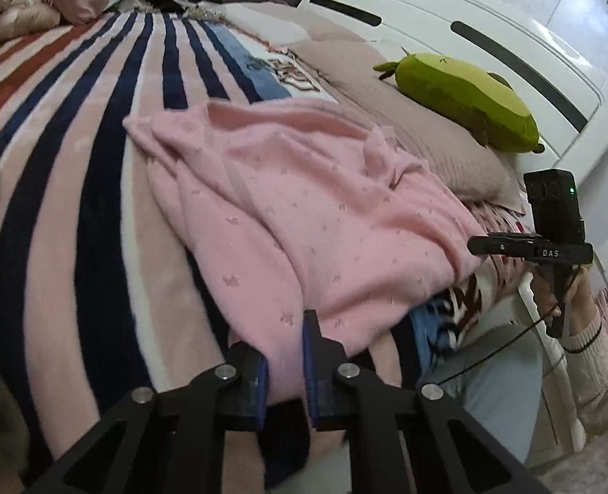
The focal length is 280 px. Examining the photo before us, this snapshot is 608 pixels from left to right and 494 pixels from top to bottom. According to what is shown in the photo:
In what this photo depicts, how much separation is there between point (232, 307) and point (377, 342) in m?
0.117

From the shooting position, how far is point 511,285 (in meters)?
0.406

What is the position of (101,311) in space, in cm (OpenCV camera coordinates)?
(-10.8, 3.5, 11.5)

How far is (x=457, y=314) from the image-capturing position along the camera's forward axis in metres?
0.256

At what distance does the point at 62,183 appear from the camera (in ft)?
0.474

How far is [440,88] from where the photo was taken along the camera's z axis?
1.474 ft

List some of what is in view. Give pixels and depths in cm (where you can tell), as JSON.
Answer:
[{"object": "beige pillow", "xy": [443, 143], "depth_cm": 38.8}, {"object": "striped blanket", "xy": [77, 179], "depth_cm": 15.3}, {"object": "white headboard", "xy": [465, 36]}, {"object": "green plush toy", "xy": [465, 94], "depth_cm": 42.1}]

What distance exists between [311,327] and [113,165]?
200mm

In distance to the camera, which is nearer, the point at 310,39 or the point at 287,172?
the point at 287,172

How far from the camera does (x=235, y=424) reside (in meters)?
0.064

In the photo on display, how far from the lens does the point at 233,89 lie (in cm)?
36.8

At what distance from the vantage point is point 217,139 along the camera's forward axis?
0.685 ft

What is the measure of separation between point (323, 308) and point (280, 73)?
56.1 cm

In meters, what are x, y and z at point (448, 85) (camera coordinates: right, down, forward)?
(0.304, -0.330, 0.434)

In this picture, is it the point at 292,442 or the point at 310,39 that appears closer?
the point at 292,442

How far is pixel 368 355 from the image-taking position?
6.77 inches

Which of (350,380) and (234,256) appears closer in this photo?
(350,380)

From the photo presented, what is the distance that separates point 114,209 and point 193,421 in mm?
161
